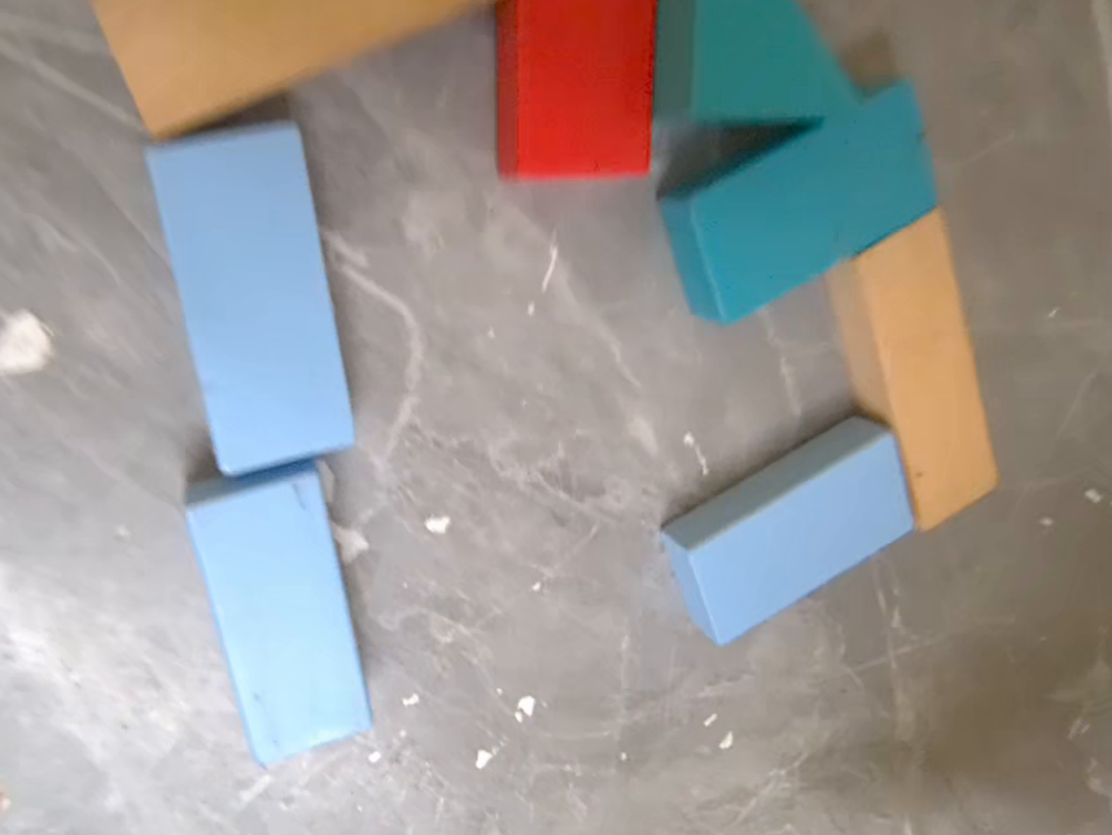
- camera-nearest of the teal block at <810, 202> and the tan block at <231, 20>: tan block
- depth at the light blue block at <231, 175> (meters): 0.162
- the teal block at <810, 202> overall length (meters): 0.062
